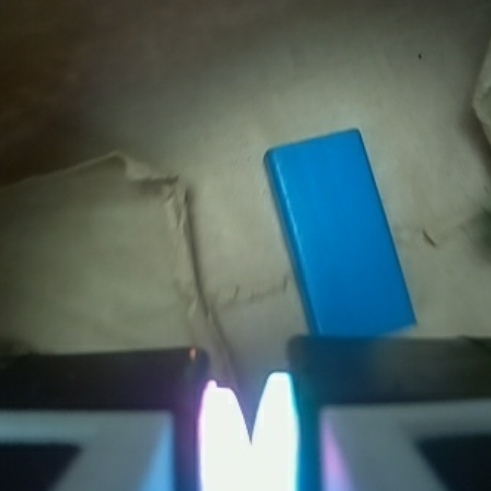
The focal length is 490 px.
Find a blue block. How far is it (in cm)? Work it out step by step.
Position in the image: (356, 295)
Edges: (289, 251), (387, 225)
Apparent size = sqrt((387 - 289)^2 + (251 - 225)^2) = 101 px
Physical size ≈ 3.0 cm
Distance = focal length * physical size / apparent size = 490 * 3.0 / 101 = 14.6 cm
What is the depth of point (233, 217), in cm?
15.6
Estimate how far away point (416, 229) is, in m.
0.155
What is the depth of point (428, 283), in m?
0.153
